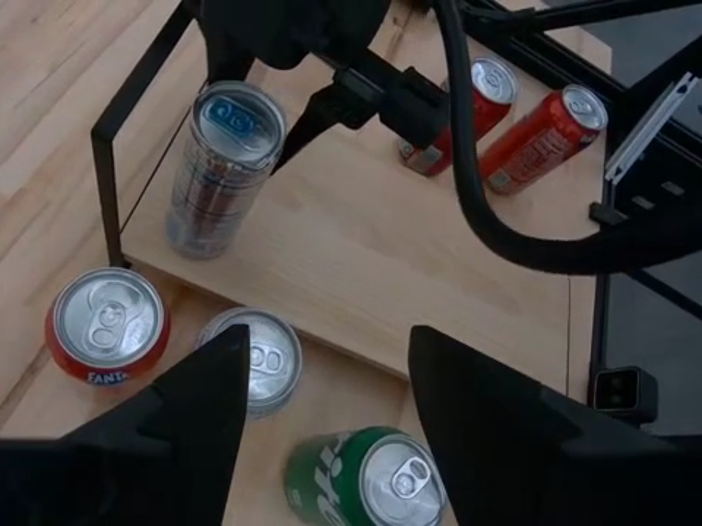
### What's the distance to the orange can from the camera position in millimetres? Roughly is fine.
approximately 246 mm

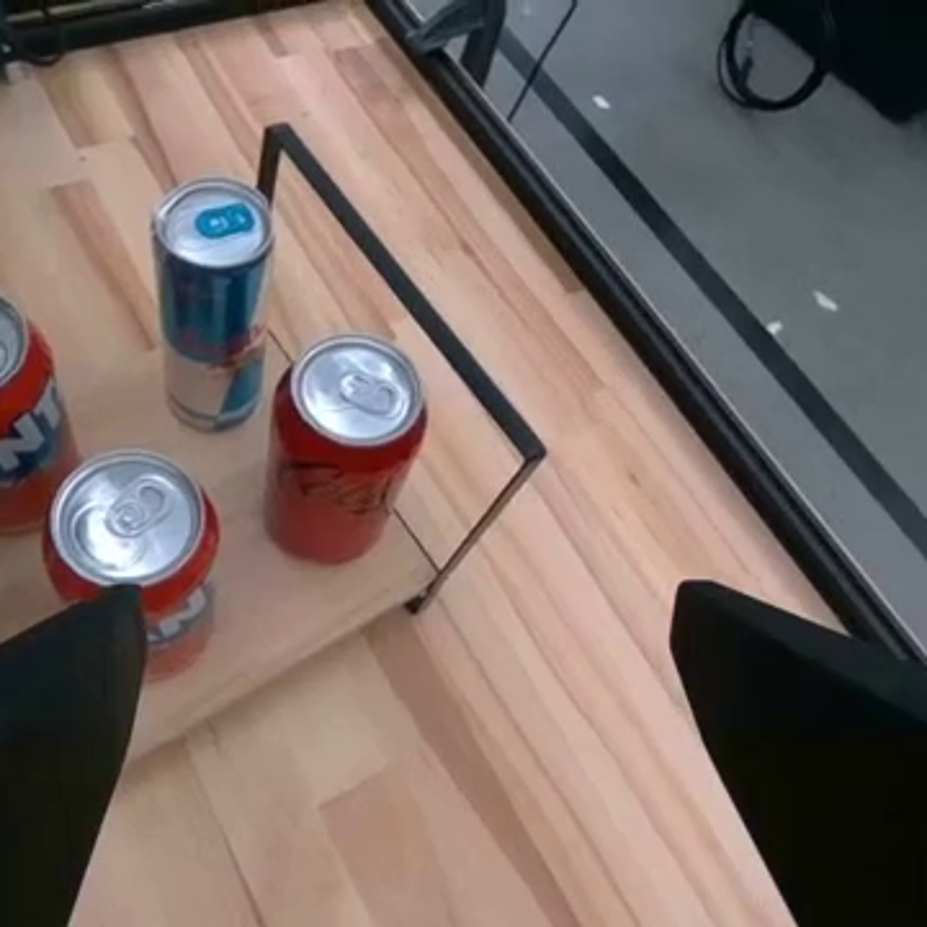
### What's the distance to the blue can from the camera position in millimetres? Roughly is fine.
approximately 366 mm

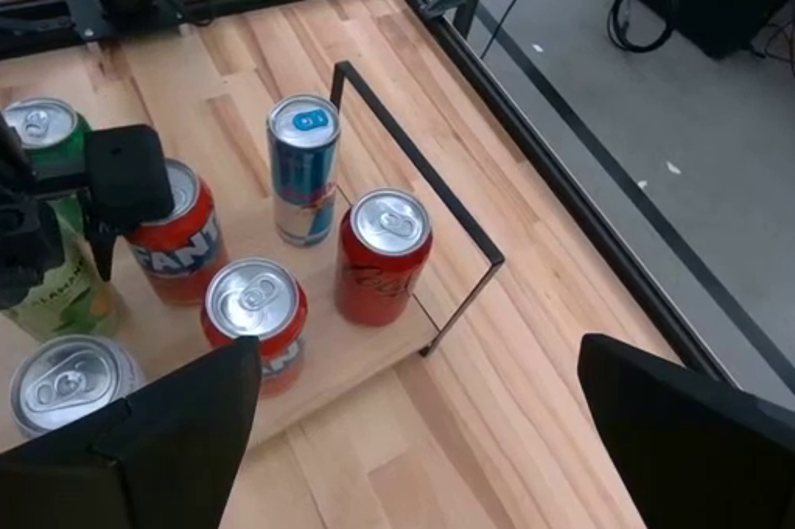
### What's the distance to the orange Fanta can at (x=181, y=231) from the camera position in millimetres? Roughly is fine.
approximately 329 mm

